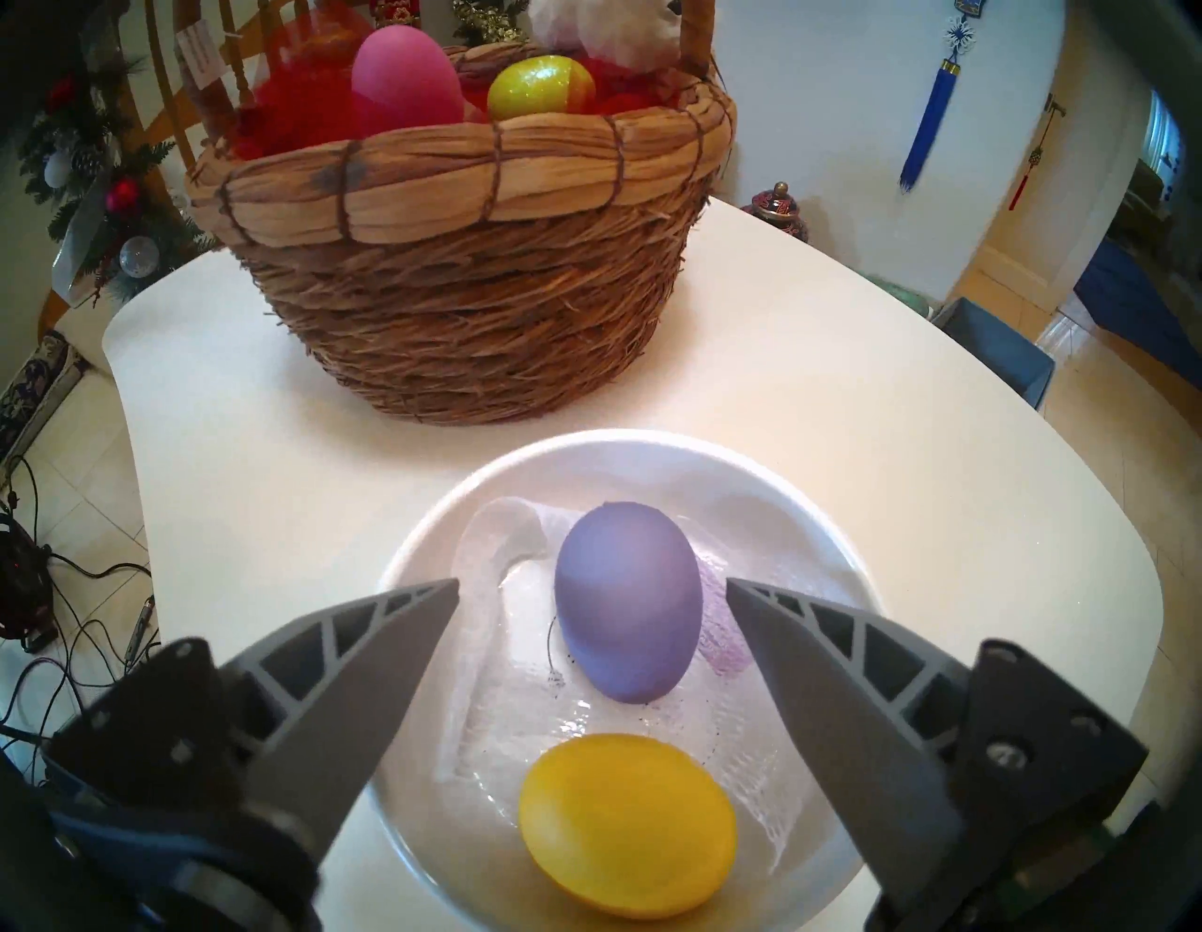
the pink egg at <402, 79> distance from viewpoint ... 136 millimeters
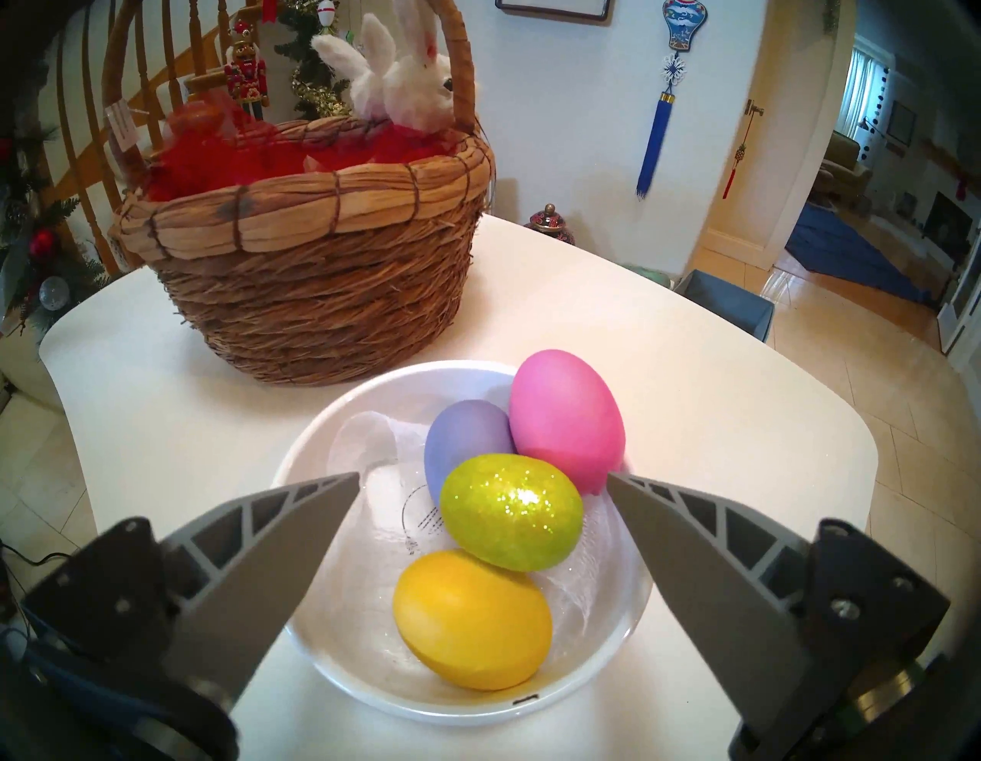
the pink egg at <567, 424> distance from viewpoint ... 125 millimeters
